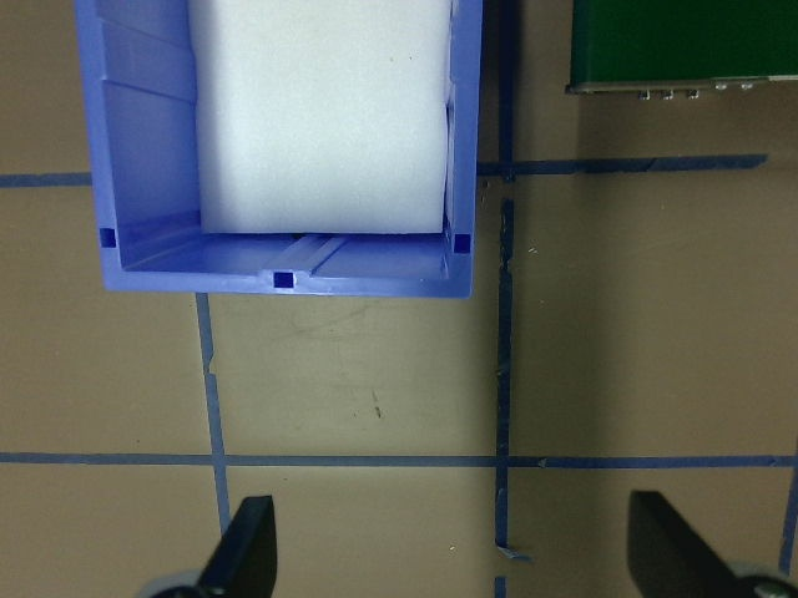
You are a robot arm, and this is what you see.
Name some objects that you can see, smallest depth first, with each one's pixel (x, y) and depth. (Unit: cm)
blue plastic bin: [137, 60]; 32.2 cm
green electronic device: [642, 46]; 33.5 cm
white foam sheet: [321, 116]; 39.2 cm

